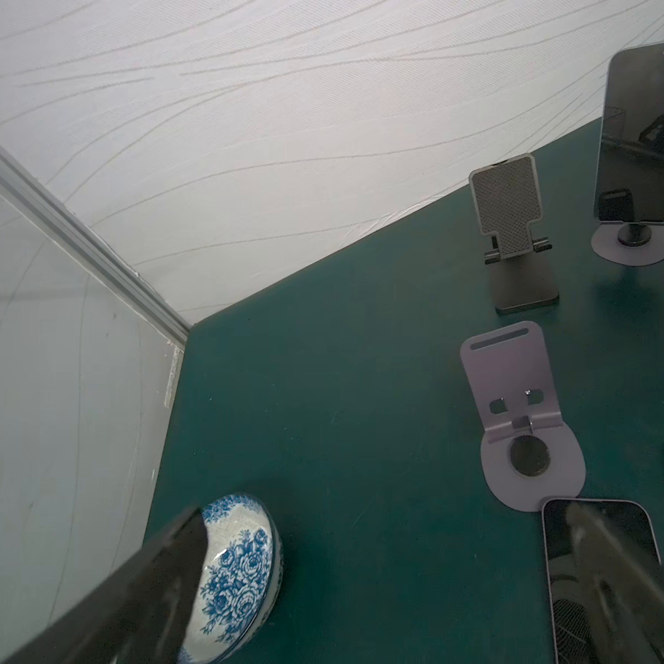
If I flick the dark phone located at (649, 126) sideways toward whichever left-or-right border of the image is closest, does it go left or right? right
From the camera's view, which way should the gripper move to get away from the dark phone located at (649, 126): left or right? left
